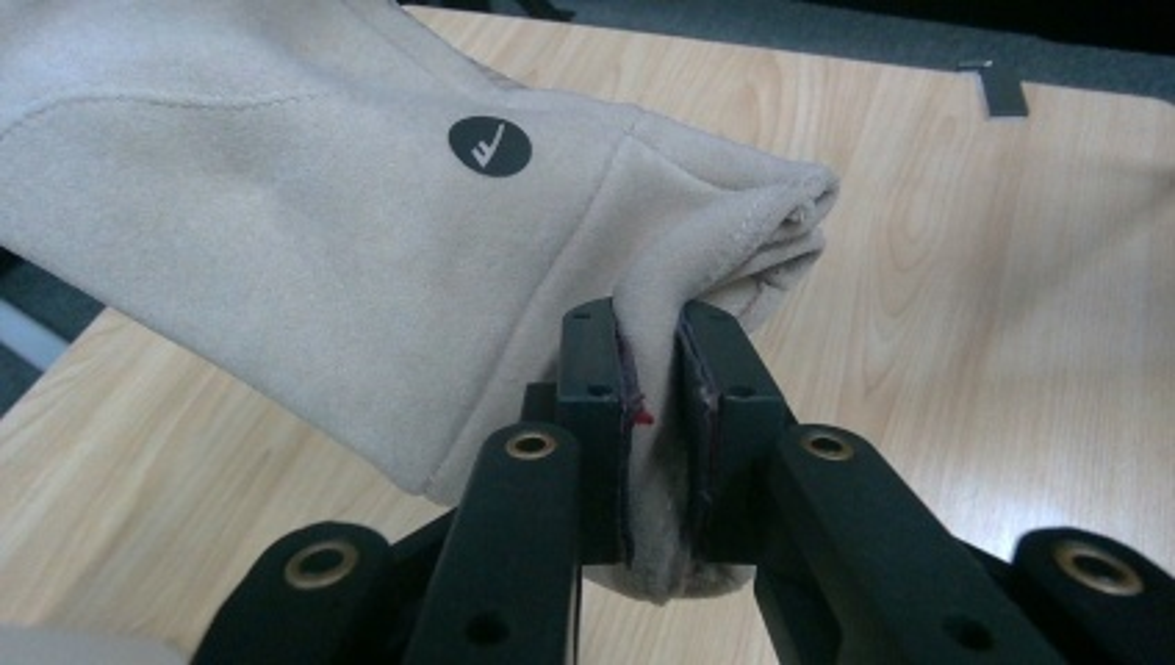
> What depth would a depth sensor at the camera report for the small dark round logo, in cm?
It's 13 cm away.
